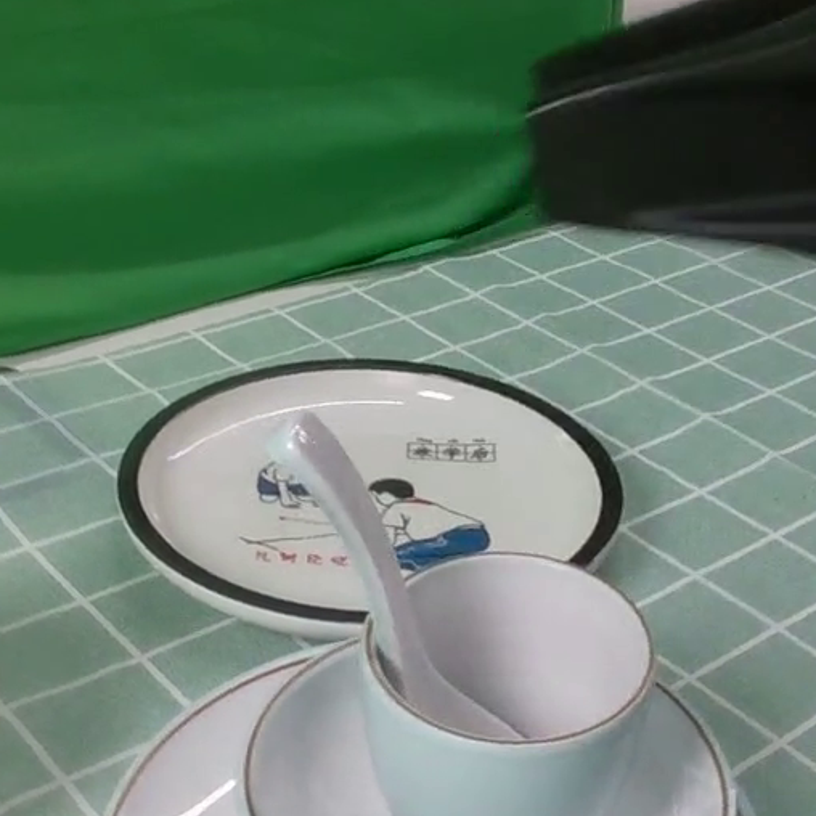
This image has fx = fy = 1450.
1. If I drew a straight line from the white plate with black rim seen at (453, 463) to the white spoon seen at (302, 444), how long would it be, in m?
0.273
